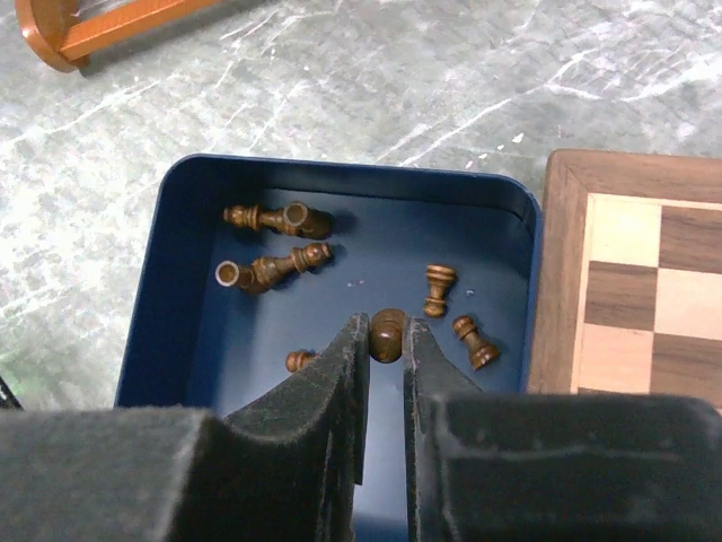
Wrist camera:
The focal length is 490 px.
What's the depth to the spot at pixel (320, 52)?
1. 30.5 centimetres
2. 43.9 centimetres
1.
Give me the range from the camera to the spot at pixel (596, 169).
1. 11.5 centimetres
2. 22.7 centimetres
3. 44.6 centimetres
2.
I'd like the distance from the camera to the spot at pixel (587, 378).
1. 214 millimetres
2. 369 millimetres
1.
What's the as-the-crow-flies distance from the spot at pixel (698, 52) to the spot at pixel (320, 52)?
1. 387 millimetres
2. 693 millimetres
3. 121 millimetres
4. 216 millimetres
4.
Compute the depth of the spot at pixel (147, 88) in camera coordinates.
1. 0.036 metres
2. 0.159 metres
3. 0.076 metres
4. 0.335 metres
4.
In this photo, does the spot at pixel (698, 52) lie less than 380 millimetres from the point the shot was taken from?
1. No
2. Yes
2.
